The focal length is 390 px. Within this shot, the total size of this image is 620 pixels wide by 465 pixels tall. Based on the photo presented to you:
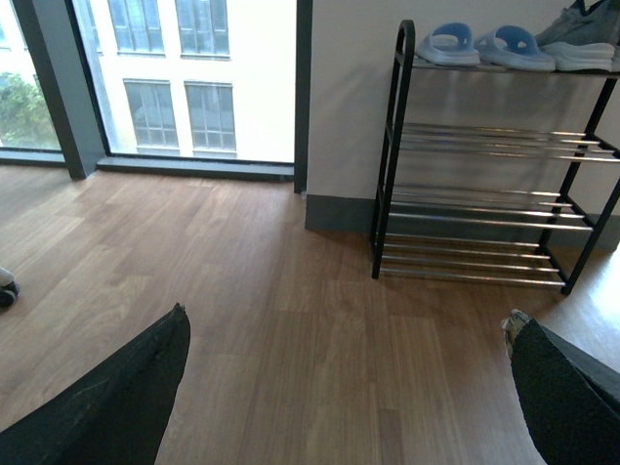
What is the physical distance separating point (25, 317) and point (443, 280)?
97.2 centimetres

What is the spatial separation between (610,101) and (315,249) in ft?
2.564

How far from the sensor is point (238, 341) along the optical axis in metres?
0.795

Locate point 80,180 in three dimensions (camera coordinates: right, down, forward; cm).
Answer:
(-87.5, -19.9, 147.5)

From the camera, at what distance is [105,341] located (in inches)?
31.40

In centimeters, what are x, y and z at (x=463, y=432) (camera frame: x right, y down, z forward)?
(25.2, 32.8, 63.0)

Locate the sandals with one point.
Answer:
(479,46)

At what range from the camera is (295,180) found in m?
1.369

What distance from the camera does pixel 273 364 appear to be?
0.746 metres

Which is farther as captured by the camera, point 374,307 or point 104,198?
point 104,198

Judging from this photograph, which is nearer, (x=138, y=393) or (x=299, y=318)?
(x=138, y=393)

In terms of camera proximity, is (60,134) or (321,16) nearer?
(321,16)

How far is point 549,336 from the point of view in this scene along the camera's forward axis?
0.085 metres

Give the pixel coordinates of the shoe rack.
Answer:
(486, 175)

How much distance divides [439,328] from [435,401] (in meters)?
0.182

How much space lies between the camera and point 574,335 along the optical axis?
0.814 meters

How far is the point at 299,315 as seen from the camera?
2.824 ft

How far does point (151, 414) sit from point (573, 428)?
86 millimetres

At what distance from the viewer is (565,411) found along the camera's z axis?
0.252ft
